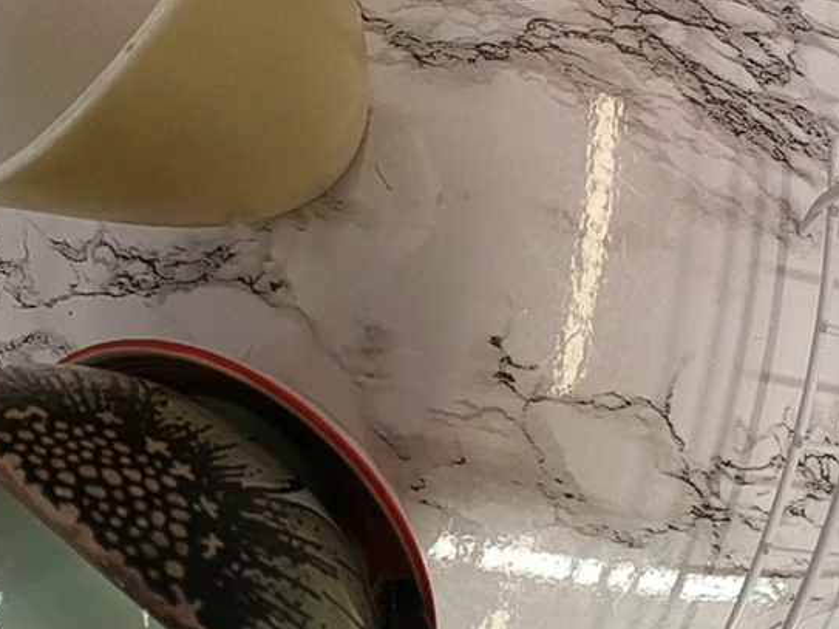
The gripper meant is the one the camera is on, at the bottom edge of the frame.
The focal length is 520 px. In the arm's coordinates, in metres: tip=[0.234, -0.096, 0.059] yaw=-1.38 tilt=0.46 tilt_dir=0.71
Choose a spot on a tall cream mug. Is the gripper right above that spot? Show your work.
Tall cream mug: pixel (144, 87)
Where the gripper would land: (408, 507)
Offset right in the picture ~ -0.014 m
Offset up in the picture ~ 0.082 m
Picture right, in the arm's axes = (cos(yaw), sin(yaw)) = (cos(-1.38), sin(-1.38)) = (0.190, -0.982)
Picture up, in the arm's axes = (-sin(yaw), cos(yaw)) = (0.982, 0.190)
Move = offset right * picture right + offset up * picture up = -0.014 * (0.190, -0.982) + 0.082 * (0.982, 0.190) = (0.078, 0.029) m
Goal = tip + move = (0.234, -0.096) + (0.078, 0.029) = (0.312, -0.067) m
Length of the move = sqrt(0.078**2 + 0.029**2) = 0.083 m
Lined up (within 0.02 m)? 0.083 >= 0.02, so no
